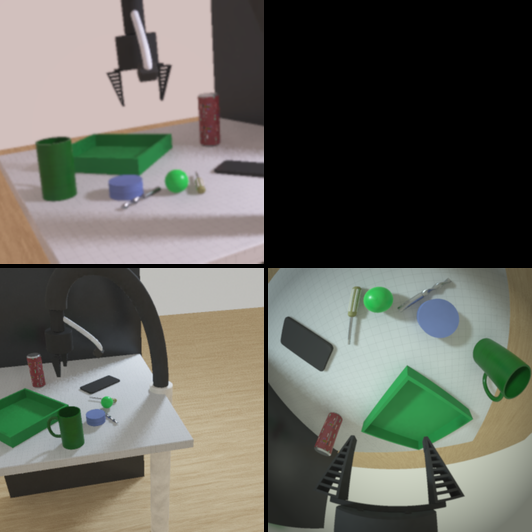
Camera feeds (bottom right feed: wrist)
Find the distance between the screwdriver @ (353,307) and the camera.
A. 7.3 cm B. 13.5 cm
B
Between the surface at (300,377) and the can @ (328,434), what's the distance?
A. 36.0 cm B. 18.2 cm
B
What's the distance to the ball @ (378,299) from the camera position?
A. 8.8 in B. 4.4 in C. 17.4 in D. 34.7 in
B
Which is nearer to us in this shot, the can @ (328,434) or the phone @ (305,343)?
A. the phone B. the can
A
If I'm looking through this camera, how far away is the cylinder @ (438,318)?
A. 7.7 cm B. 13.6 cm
B
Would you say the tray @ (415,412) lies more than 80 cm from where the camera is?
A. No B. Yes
A
